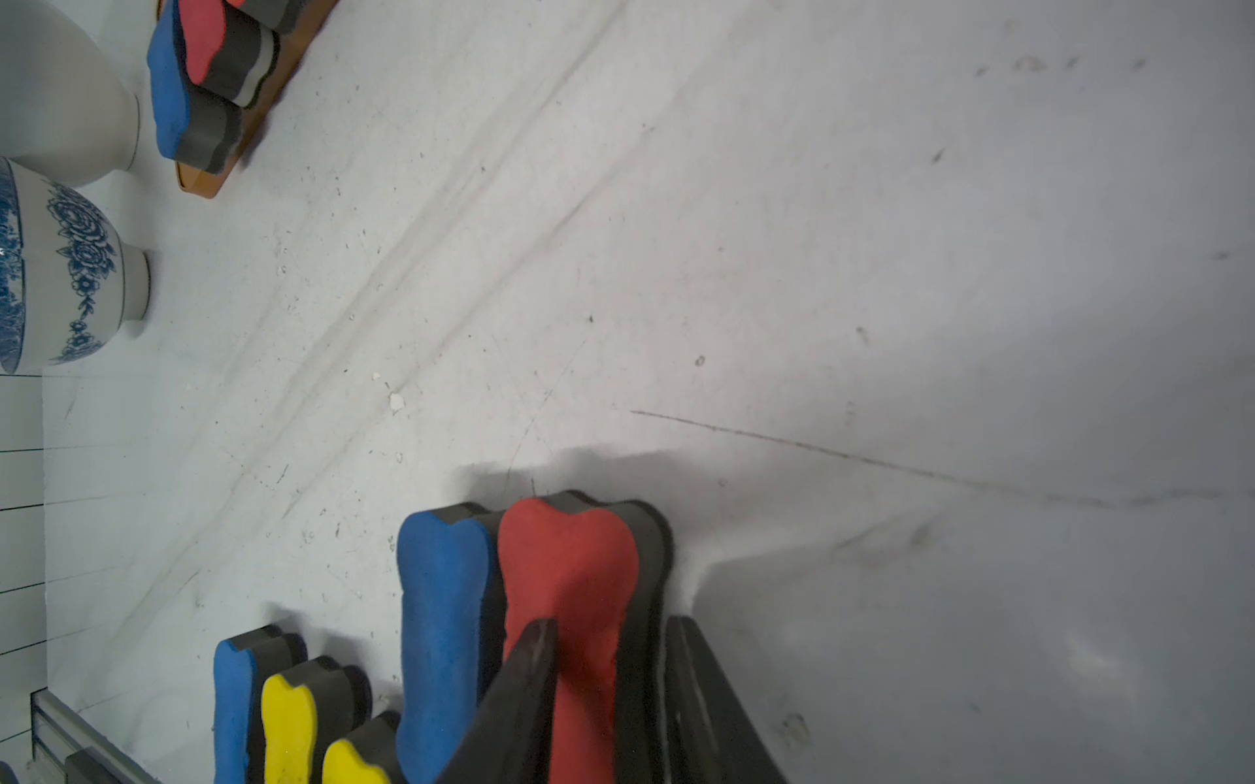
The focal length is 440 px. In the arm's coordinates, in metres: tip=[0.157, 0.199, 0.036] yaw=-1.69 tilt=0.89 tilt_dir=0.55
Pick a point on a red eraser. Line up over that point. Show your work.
Red eraser: at (566, 562)
Going straight down, the gripper lands at: (614, 643)
Error right in the image ≈ -0.009 m
Error up in the image ≈ 0.016 m
Image right, in the arm's axes = (cos(yaw), sin(yaw)) = (cos(-1.69), sin(-1.69)) = (-0.119, -0.993)
Image up, in the arm's axes = (-sin(yaw), cos(yaw)) = (0.993, -0.119)
Move = error right × image right + error up × image up = -0.009 × (-0.119, -0.993) + 0.016 × (0.993, -0.119) = (0.017, 0.007) m
Goal = tip + move = (0.157, 0.199) + (0.017, 0.007) = (0.174, 0.206) m
Length of the move = √(0.017² + 0.007²) = 0.018 m
Lined up before the move (within 0.02 m)? 0.018 < 0.02, so yes
